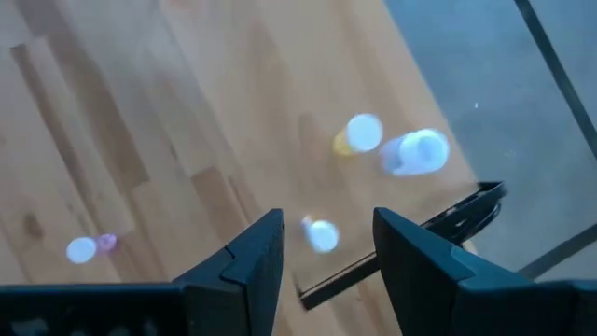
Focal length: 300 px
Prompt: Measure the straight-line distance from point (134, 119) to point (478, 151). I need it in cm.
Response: 139.2

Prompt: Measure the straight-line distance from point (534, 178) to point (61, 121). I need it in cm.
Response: 170.4

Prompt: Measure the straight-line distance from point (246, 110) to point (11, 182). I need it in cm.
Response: 33.7

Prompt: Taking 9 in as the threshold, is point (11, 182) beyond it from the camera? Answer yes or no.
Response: yes

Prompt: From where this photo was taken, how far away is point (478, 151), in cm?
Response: 135.4

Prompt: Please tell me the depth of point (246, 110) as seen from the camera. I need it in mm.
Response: 268

